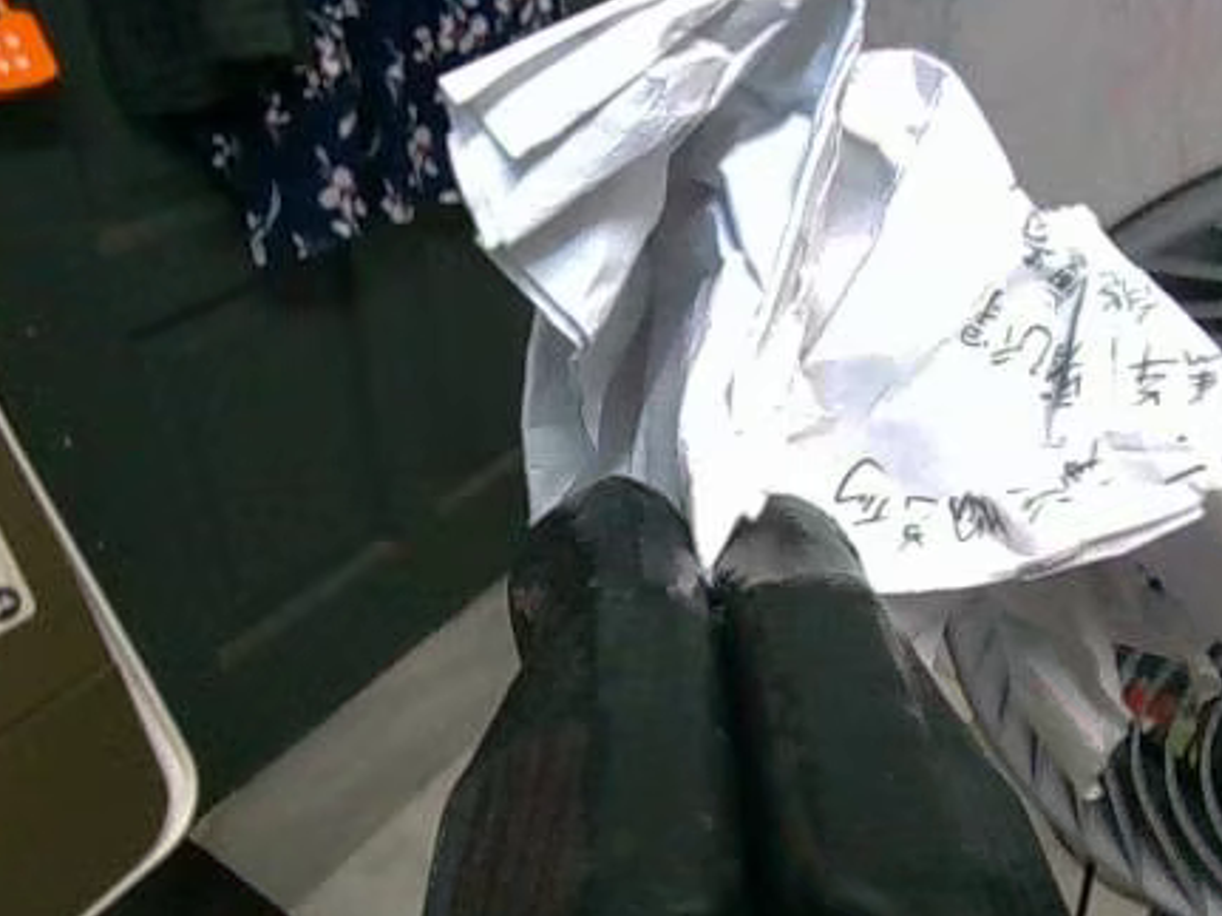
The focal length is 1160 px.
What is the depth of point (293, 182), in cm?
93.7
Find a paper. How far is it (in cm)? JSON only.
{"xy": [798, 282], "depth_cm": 11.2}
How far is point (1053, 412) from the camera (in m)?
0.127
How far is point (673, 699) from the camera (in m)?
0.066
